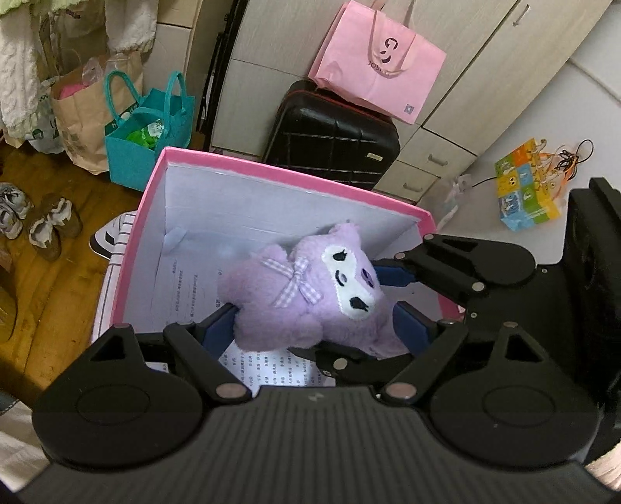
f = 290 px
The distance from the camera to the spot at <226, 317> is 0.127 m.
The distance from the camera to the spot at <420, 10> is 0.590 m.
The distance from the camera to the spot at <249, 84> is 0.814 m.
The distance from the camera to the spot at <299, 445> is 0.044 m.
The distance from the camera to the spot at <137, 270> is 0.129 m.
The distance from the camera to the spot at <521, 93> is 0.779 m.
